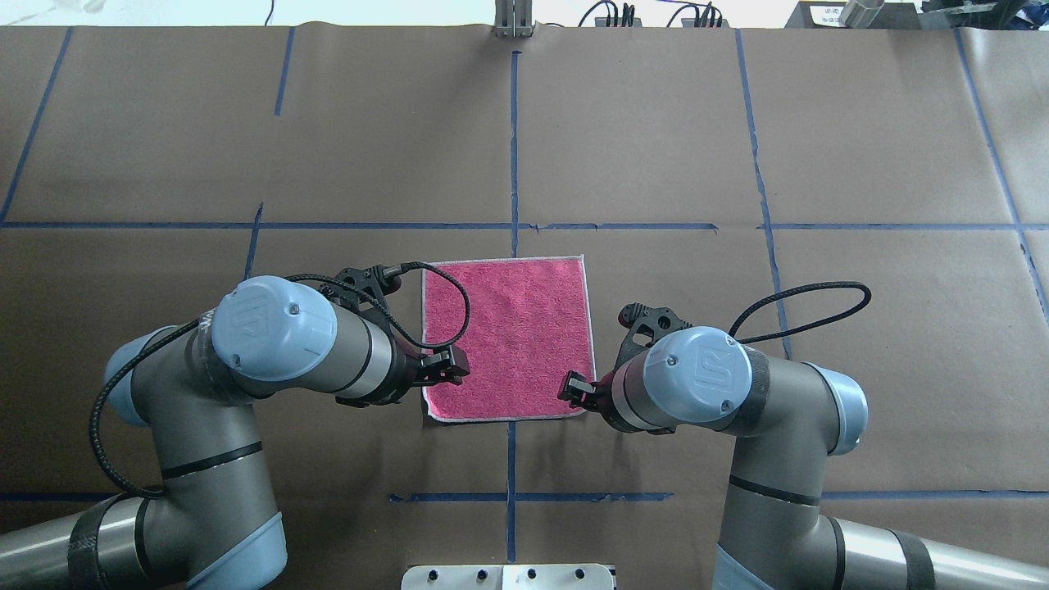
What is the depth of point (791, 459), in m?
0.477
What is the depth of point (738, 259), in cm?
88.6
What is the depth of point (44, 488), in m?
0.753
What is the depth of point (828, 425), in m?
0.484
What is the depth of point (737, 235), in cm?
89.6
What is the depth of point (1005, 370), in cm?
82.5
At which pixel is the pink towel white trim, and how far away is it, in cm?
(529, 326), 83.7 cm
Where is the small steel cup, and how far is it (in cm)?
(856, 14), 107.7 cm
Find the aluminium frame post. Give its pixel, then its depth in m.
(513, 19), 0.991 m
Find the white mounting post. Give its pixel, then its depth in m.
(507, 576), 0.688 m
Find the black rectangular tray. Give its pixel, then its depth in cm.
(806, 15), 110.8 cm
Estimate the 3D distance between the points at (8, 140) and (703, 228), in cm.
113.6
